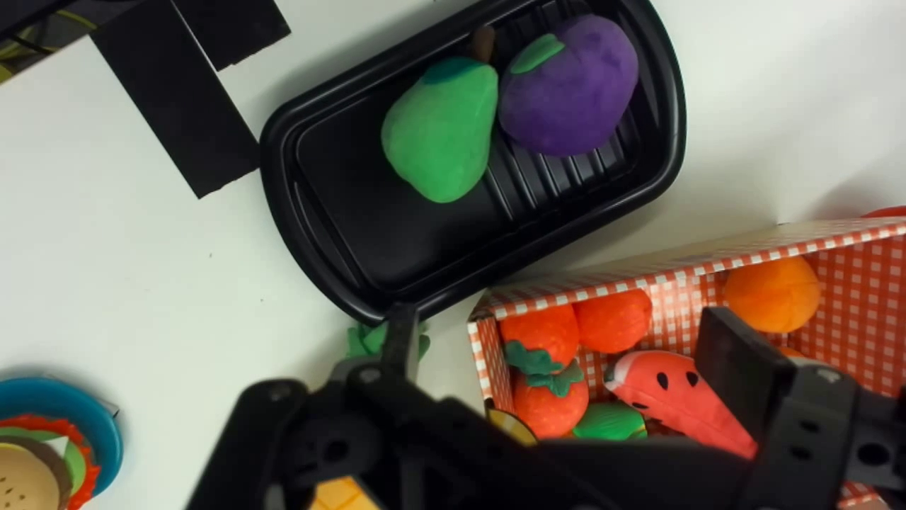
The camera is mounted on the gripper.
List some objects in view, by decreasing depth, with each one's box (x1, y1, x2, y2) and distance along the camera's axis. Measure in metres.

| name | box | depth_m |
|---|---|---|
| green plush vegetable | [573, 402, 647, 441] | 0.362 |
| black tray | [261, 0, 686, 324] | 0.348 |
| red plush tomato | [605, 351, 757, 459] | 0.346 |
| red checkered box | [468, 217, 906, 412] | 0.340 |
| orange plush fruit | [724, 256, 820, 334] | 0.340 |
| blue bowl | [0, 378, 122, 496] | 0.337 |
| orange plush fruit | [514, 374, 589, 439] | 0.329 |
| orange plush fruit | [573, 289, 652, 353] | 0.327 |
| orange plush fruit | [500, 305, 579, 374] | 0.311 |
| black tape strip | [173, 0, 290, 70] | 0.306 |
| black tape strip | [91, 0, 260, 198] | 0.303 |
| green plush pear | [382, 57, 498, 203] | 0.275 |
| purple plush eggplant | [498, 15, 638, 157] | 0.271 |

